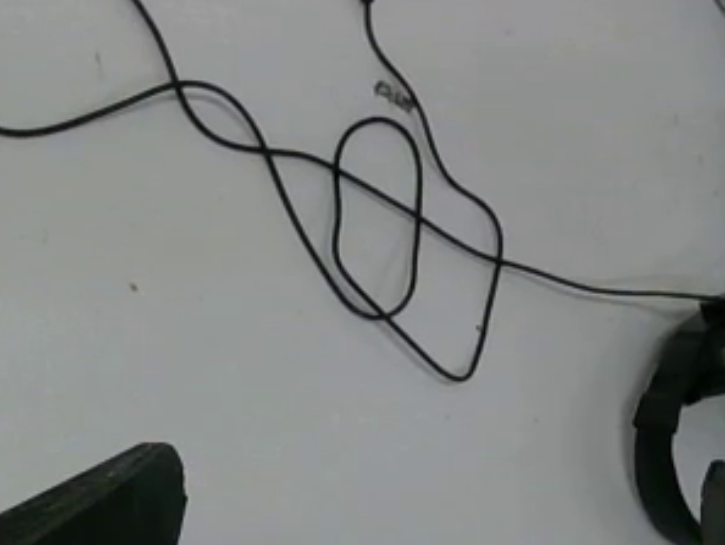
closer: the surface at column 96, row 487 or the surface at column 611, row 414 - the surface at column 96, row 487
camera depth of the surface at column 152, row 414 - 469 mm
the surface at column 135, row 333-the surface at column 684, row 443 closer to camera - the surface at column 135, row 333
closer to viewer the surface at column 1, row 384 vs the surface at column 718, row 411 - the surface at column 1, row 384
